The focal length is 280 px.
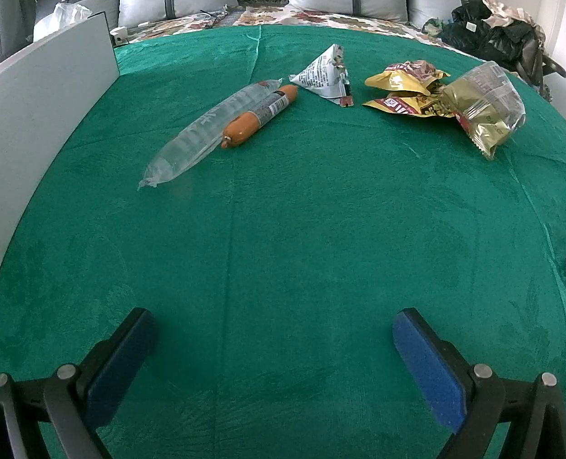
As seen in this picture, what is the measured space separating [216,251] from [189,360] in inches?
2.10

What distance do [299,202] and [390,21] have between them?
1.317m

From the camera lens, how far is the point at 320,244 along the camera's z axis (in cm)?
13.6

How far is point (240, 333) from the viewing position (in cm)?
10.9

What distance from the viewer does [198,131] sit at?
166mm

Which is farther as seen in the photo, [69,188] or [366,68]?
[366,68]

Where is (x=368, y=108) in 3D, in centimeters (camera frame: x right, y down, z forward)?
(7.6, -10.6, 22.3)

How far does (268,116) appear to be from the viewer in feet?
0.625

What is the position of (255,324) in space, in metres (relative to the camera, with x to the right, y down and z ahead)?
(-0.011, 0.039, 0.111)

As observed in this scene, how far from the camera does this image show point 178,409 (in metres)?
0.087

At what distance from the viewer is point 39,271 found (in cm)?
11.8

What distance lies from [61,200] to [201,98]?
14.9cm

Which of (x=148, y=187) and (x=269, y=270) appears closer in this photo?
(x=269, y=270)

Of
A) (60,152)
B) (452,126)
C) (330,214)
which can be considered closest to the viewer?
(330,214)

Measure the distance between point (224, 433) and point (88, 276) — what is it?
10.1cm

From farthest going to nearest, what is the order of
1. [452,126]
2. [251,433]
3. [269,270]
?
[452,126] > [269,270] > [251,433]

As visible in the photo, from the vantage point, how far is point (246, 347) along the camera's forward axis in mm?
105

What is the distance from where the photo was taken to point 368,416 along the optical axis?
0.088m

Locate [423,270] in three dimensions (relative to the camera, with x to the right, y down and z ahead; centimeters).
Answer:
(7.1, 2.0, 12.9)

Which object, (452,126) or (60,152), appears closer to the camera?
(60,152)

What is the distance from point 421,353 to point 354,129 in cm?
16.7

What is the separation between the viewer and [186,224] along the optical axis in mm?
141

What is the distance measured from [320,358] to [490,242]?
12.7cm
